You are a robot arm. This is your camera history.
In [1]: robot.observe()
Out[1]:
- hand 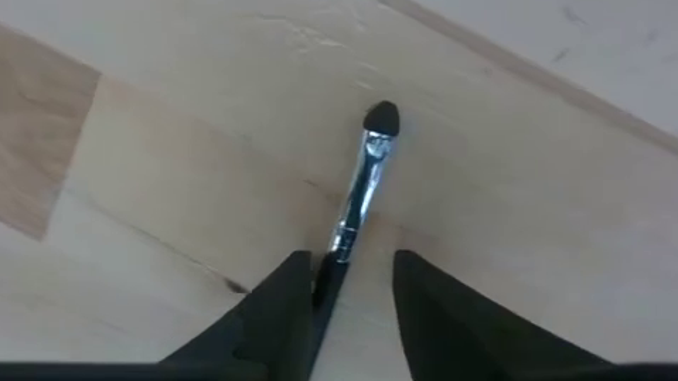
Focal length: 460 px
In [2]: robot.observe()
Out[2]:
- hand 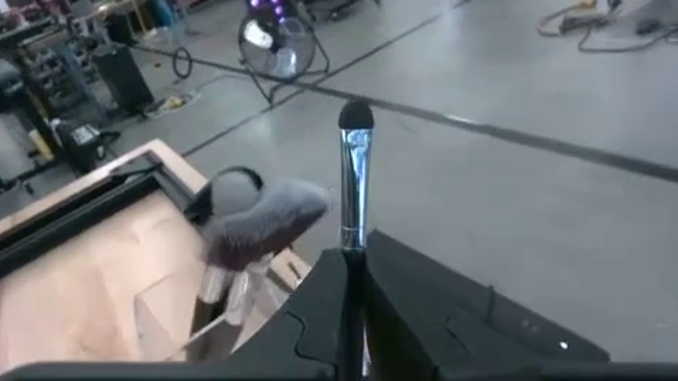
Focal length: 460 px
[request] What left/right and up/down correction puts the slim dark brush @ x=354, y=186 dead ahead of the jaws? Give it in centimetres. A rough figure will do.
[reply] 0 cm to the left and 2 cm up
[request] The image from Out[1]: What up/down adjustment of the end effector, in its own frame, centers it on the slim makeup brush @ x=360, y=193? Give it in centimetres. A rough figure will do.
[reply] 2 cm up
